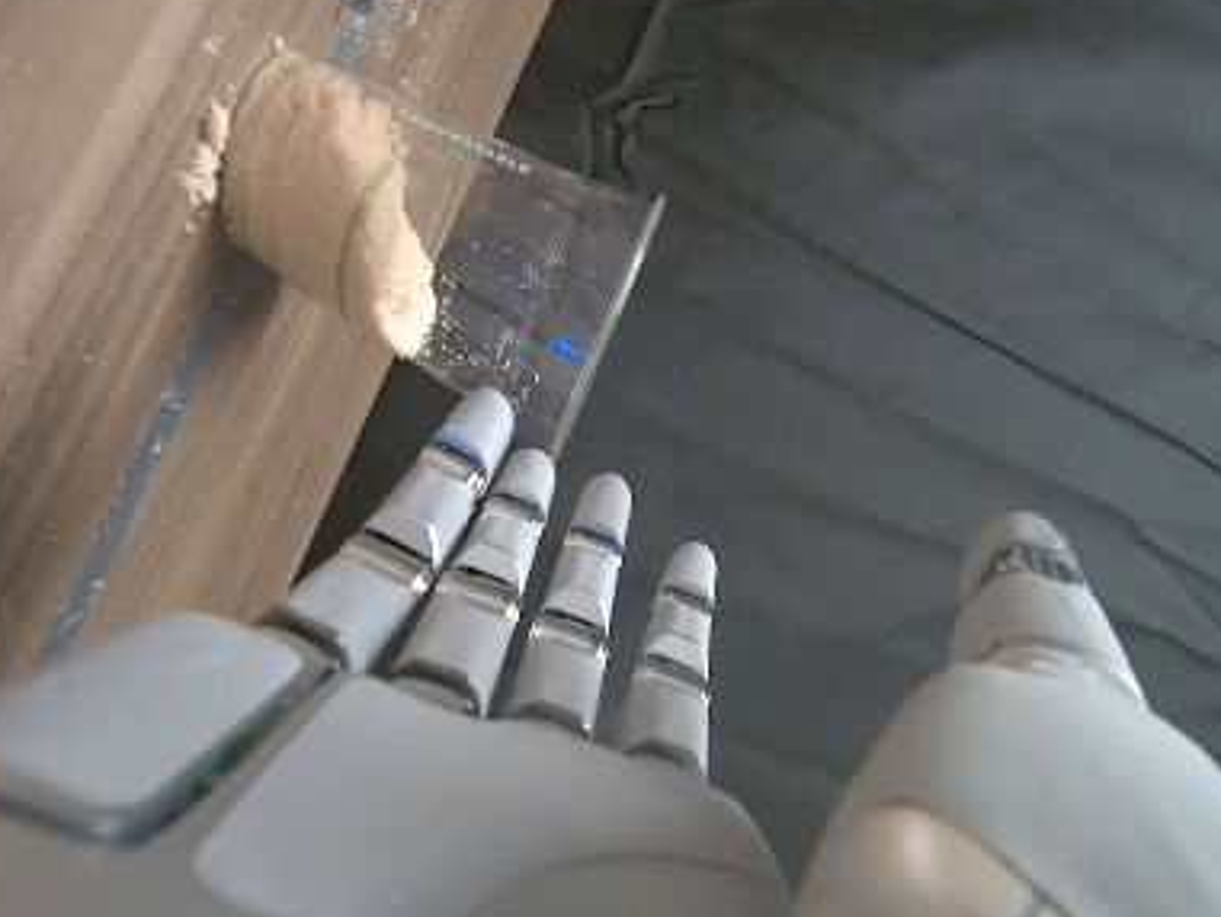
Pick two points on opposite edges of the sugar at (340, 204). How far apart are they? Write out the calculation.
Actual span ≈ 5.8 cm
Edges: (289, 282), (395, 122)
Span in pixels = √((395 − 289)² + (282 − 122)²) = 192 px
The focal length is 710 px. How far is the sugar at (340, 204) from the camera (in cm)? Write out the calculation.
Depth = focal length × actual span ÷ span in pixels = 710 × 5.8 ÷ 192 = 21.4 cm
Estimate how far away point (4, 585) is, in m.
0.193
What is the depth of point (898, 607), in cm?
60.2
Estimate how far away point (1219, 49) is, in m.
0.708
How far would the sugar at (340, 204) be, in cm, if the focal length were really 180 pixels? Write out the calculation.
Depth = focal length × actual span ÷ span in pixels = 180 × 5.8 ÷ 192 = 5.4 cm
